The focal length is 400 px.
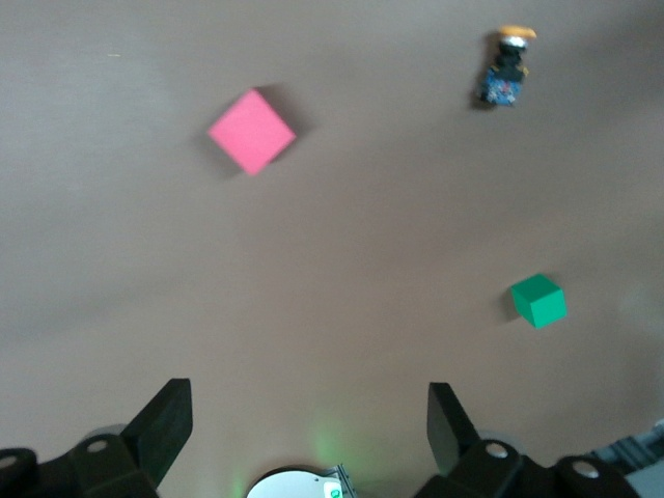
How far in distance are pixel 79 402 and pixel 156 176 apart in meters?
0.344

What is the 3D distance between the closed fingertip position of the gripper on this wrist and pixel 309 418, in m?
0.508

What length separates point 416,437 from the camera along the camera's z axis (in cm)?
68.9

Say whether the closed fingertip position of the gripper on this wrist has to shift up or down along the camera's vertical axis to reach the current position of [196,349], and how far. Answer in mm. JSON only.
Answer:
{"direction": "down", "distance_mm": 68}

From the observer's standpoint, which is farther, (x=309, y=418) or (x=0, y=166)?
(x=309, y=418)

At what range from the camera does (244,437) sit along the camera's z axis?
62.6 cm

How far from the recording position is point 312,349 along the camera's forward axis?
579mm

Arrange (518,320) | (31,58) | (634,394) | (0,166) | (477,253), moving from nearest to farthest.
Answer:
(31,58) → (0,166) → (477,253) → (518,320) → (634,394)

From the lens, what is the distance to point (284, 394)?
1.984 ft

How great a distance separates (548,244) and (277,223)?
38.6cm

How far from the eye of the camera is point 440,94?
466mm

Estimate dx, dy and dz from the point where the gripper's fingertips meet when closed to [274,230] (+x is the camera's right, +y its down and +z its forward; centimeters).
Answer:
(-6.5, -9.0, 33.4)

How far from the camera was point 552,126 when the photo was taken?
0.505m

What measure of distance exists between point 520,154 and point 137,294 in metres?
0.517

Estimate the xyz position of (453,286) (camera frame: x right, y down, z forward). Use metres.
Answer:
(0.170, 0.048, 0.576)

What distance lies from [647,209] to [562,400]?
1.177 feet

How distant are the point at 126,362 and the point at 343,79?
1.501 ft

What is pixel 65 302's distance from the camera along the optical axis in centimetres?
49.0

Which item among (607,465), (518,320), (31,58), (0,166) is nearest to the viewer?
(607,465)

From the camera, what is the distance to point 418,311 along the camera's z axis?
58.4 cm

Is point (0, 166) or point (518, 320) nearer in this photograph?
point (0, 166)

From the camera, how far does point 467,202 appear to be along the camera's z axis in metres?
0.526

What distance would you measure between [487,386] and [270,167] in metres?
0.501

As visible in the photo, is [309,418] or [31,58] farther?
[309,418]

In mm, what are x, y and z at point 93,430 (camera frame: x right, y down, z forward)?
(-347, 254, 573)

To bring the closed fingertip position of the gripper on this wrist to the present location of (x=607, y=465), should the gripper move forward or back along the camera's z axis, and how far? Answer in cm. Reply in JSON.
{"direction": "back", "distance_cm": 6.7}

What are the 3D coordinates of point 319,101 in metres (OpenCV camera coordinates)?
(-0.018, -0.169, 0.446)
